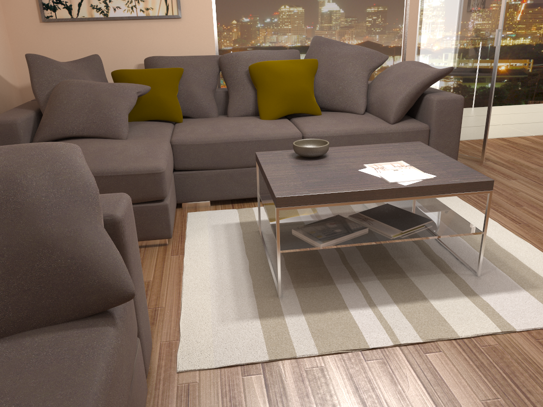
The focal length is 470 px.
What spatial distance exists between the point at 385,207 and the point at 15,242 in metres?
2.03

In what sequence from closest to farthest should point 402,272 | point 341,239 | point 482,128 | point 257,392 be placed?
point 257,392, point 341,239, point 402,272, point 482,128

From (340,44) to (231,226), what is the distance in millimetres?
2057

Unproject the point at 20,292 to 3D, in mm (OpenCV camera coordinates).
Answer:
(-670, 239, 1257)

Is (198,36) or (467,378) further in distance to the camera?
(198,36)

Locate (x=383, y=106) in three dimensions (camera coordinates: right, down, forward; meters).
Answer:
(0.90, -0.78, 3.79)

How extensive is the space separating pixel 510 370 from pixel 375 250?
110 cm

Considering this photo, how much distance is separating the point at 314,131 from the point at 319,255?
1.14m

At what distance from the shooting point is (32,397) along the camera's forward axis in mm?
1046

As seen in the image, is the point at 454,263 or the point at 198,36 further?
the point at 198,36

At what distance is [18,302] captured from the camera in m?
1.25

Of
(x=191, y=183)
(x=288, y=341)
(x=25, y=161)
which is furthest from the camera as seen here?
(x=191, y=183)

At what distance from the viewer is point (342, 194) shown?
226 centimetres

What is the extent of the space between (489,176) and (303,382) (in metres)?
3.09

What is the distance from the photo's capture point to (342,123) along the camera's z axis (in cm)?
374

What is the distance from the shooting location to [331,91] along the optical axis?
161 inches

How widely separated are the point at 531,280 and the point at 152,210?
86.6 inches

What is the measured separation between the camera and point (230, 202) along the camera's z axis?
377 centimetres

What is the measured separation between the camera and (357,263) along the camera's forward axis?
274 centimetres

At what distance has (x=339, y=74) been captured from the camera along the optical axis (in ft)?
13.3

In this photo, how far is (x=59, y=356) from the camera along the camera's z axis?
46.4 inches

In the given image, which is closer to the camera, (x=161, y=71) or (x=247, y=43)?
(x=161, y=71)

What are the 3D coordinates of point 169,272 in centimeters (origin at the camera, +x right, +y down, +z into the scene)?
(-59, 40, 272)
